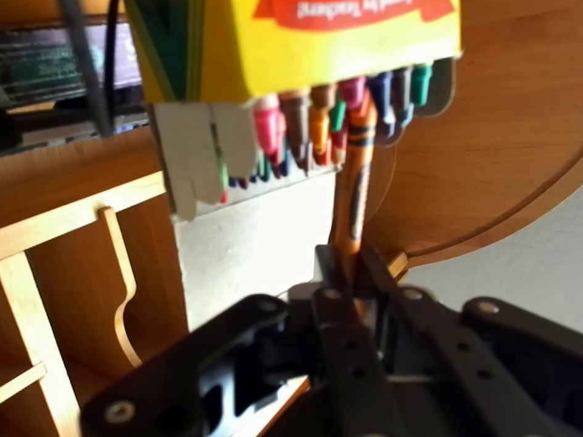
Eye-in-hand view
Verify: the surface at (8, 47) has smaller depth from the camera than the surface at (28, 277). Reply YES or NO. YES.
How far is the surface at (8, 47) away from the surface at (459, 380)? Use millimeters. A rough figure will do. 153 mm.
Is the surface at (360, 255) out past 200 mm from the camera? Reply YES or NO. NO.
